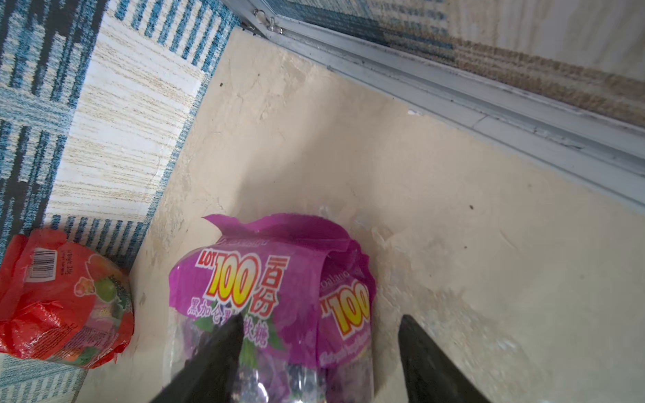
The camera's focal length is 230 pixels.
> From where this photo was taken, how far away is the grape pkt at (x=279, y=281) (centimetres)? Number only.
11.4
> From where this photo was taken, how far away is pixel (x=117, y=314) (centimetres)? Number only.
32.0
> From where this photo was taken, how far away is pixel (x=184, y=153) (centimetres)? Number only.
32.3
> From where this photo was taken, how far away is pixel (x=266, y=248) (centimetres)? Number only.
12.9
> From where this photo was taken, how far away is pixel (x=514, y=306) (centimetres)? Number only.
11.4
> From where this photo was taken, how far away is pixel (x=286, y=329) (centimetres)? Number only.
10.4
